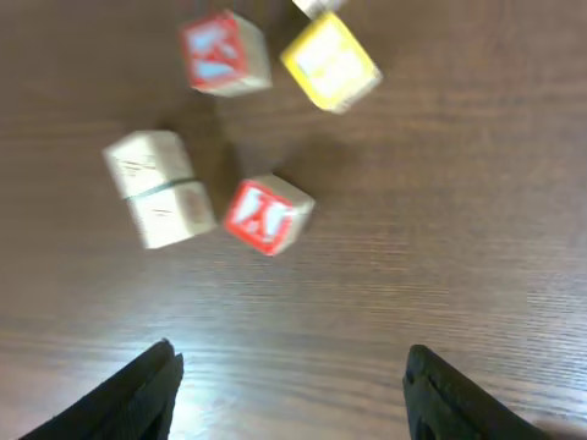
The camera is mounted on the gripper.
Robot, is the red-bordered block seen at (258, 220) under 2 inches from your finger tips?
nope
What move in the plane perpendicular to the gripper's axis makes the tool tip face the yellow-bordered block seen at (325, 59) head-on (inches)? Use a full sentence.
To center the yellow-bordered block seen at (325, 59) on the tool axis, the gripper moves 0.6 inches right and 2.5 inches up.
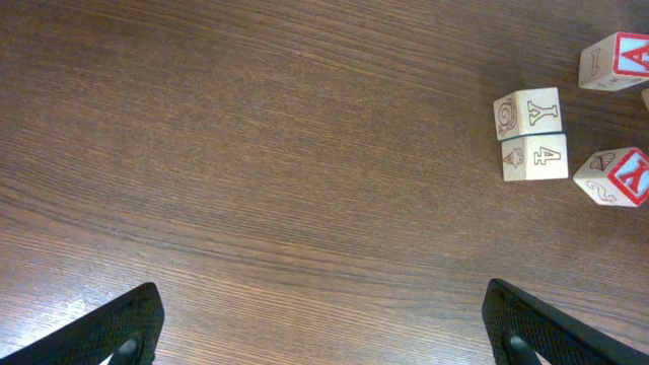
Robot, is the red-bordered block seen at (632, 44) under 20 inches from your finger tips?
yep
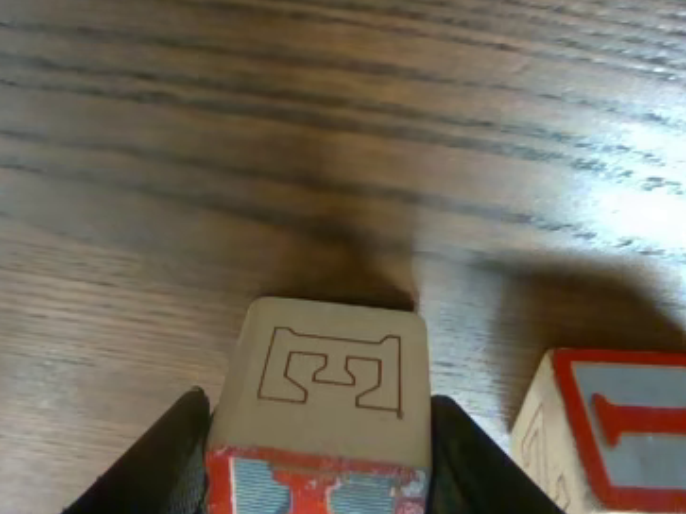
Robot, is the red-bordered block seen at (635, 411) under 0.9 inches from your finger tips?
nope
